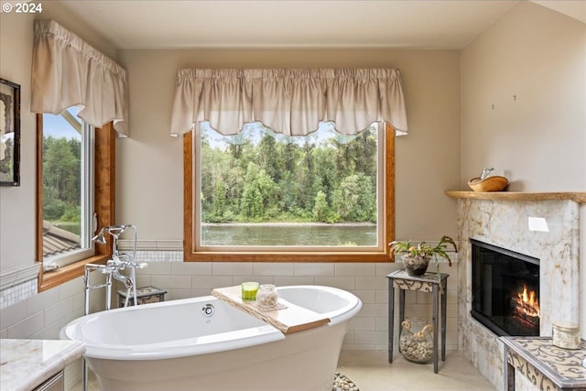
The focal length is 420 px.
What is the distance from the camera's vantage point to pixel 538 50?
2.50 meters

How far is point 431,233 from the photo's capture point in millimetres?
3643

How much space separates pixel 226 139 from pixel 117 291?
1544 millimetres

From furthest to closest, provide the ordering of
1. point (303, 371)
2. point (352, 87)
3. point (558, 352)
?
point (352, 87) → point (303, 371) → point (558, 352)

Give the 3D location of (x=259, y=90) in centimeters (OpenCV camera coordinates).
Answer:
(-28, -87, 352)

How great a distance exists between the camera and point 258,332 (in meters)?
2.25

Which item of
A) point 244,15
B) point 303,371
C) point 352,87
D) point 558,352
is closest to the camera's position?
point 558,352

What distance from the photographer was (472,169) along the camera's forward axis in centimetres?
341

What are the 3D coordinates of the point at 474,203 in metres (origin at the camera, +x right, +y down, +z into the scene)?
(1.41, 0.06, 3.30)

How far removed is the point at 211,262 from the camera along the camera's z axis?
362cm

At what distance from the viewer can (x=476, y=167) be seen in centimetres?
335

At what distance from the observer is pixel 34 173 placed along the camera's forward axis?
253cm

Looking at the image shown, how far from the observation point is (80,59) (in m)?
2.86

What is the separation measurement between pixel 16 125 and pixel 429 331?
3132mm

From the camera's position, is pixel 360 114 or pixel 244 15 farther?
pixel 360 114

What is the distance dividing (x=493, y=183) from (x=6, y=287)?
2.99 m

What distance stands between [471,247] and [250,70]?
2.31m

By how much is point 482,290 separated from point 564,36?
1871mm

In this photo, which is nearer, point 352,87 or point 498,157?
point 498,157

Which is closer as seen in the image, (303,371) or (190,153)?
(303,371)

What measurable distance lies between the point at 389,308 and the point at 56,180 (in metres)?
2.65

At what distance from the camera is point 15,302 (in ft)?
7.64

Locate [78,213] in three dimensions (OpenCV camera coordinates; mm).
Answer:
(-1642, 140, 3244)
